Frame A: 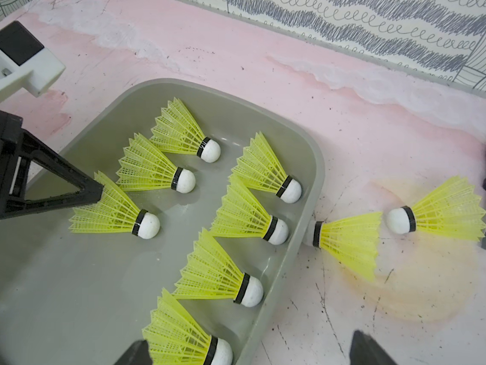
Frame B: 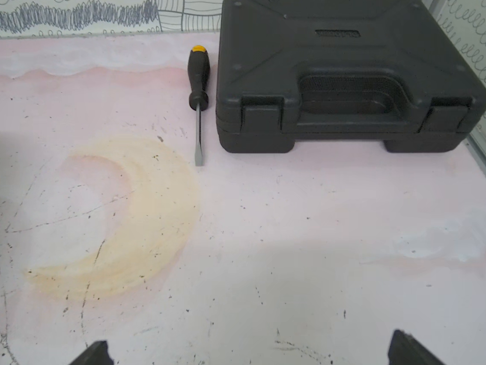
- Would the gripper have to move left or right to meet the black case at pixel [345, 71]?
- Right
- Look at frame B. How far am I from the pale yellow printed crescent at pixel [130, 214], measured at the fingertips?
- Approximately 7.1 inches
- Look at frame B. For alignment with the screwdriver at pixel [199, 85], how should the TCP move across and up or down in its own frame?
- Left: 2.2 inches, up: 1.7 inches
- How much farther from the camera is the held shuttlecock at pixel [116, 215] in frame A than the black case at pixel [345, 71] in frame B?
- 1.6 inches
